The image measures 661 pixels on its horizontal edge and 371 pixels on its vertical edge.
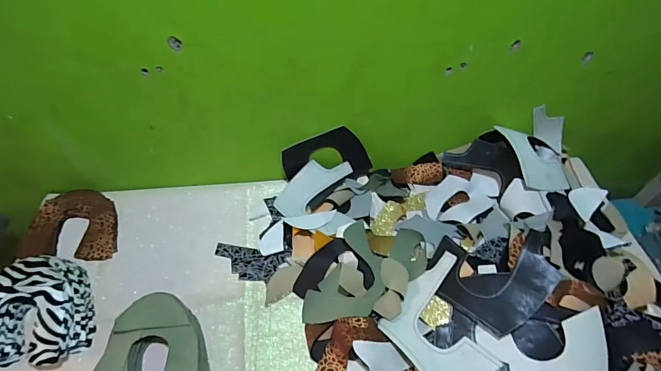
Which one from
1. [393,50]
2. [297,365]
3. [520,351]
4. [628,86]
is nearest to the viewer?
[520,351]

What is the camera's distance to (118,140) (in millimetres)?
712

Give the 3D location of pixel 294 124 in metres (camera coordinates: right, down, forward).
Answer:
(-0.069, -0.118, 0.730)

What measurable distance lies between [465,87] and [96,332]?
772 mm

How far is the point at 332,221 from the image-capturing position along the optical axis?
735 millimetres

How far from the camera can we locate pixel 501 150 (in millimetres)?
768

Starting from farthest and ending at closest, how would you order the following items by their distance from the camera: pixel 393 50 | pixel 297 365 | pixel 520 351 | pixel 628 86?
pixel 628 86 → pixel 393 50 → pixel 297 365 → pixel 520 351

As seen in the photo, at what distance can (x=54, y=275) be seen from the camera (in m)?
0.612

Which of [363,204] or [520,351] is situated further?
[363,204]

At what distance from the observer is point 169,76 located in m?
0.616

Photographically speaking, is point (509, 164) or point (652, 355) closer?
point (652, 355)

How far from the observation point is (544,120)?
2.548 feet

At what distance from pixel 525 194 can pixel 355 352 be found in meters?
0.424

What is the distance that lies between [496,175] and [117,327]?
0.746m

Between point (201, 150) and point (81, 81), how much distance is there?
9.00 inches

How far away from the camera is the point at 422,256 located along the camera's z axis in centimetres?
68.4

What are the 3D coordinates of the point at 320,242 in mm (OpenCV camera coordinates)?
(-19, 107, 697)

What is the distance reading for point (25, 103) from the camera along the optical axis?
0.625 meters

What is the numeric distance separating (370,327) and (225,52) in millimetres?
517

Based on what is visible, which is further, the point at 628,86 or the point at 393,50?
the point at 628,86

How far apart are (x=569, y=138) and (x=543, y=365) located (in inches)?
20.68

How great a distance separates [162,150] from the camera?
0.747m

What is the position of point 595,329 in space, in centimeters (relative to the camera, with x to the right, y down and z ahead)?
(37.9, 20.6, 53.9)
